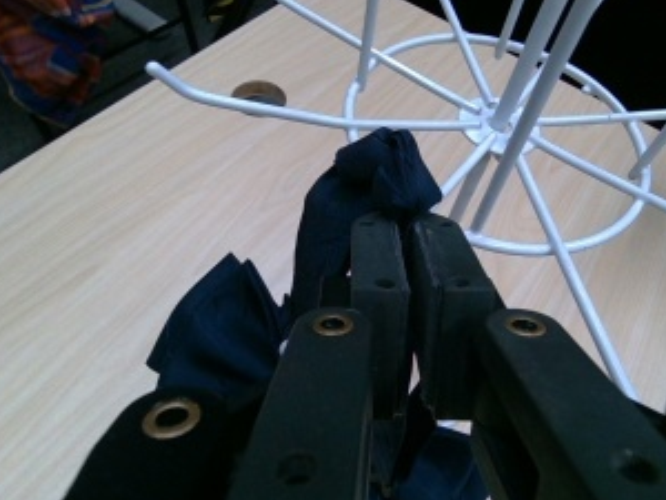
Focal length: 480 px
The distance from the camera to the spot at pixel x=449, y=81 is 50 centimeters.
